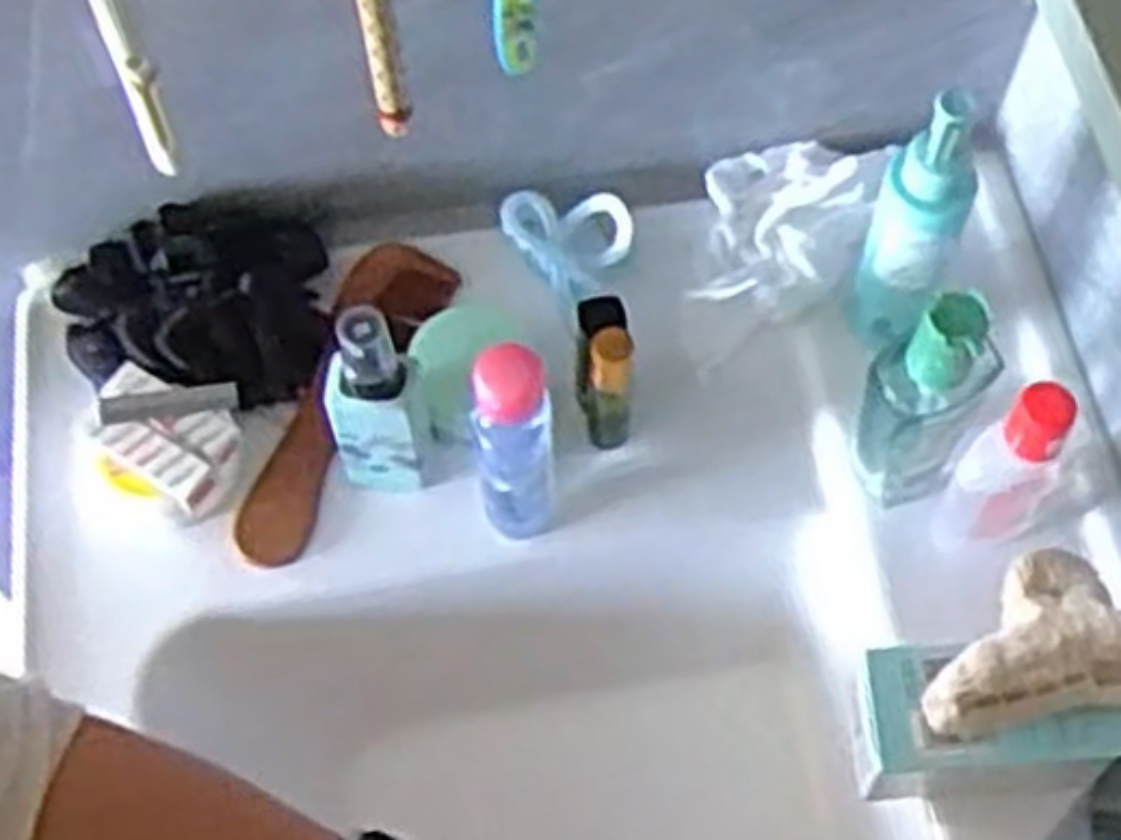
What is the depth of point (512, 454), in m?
0.612
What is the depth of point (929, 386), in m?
0.607
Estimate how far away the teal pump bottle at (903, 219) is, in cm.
64.8
